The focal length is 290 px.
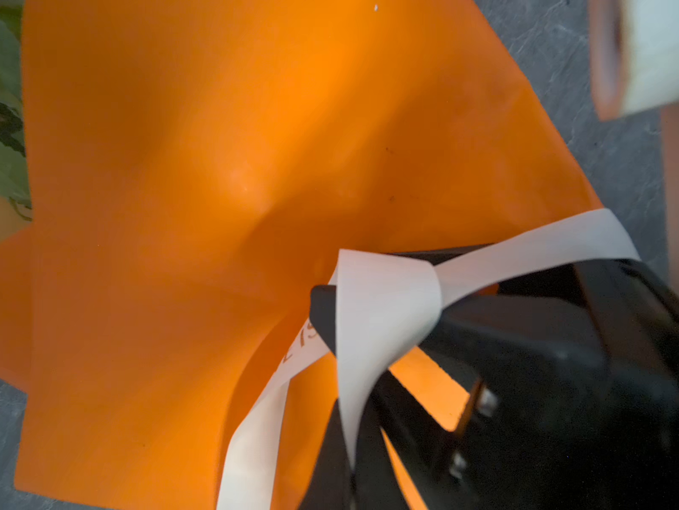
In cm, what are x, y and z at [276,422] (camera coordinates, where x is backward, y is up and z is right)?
(-13.3, -7.1, -2.8)

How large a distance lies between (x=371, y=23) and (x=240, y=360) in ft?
0.482

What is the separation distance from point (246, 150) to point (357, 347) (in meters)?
0.081

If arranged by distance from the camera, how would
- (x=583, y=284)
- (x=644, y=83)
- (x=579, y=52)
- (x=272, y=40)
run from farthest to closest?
(x=579, y=52), (x=272, y=40), (x=583, y=284), (x=644, y=83)

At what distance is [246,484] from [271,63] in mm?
167

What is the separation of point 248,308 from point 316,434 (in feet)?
0.219

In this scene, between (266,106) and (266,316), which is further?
(266,316)

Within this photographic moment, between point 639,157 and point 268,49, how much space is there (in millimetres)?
185

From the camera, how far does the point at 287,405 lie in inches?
5.36

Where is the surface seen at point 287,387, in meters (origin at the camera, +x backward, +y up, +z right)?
(-0.134, -0.057, -0.024)

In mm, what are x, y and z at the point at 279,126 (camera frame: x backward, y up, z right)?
(-109, 46, -23)

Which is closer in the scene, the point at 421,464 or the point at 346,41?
the point at 421,464

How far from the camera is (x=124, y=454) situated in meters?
0.143

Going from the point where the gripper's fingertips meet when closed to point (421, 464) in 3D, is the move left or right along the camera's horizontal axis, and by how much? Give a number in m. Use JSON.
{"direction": "right", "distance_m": 0.020}

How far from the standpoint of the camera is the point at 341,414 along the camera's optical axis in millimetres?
80

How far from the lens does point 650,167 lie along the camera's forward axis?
143 millimetres

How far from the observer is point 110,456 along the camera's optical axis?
142 mm

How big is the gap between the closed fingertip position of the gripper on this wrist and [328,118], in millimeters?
100

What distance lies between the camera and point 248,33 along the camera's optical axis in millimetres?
96

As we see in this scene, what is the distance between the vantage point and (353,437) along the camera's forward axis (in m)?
0.074

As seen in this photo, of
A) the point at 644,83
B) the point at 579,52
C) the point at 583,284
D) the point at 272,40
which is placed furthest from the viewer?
the point at 579,52

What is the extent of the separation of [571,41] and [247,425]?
9.11 inches

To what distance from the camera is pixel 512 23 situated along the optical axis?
138 millimetres

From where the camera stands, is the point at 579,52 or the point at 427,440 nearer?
the point at 427,440

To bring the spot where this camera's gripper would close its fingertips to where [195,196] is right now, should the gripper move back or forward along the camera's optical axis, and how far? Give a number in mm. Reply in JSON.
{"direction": "forward", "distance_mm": 22}

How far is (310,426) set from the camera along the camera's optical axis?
141 mm

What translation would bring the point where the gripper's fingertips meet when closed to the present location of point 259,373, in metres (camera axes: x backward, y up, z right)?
(-0.052, -0.006, -0.042)
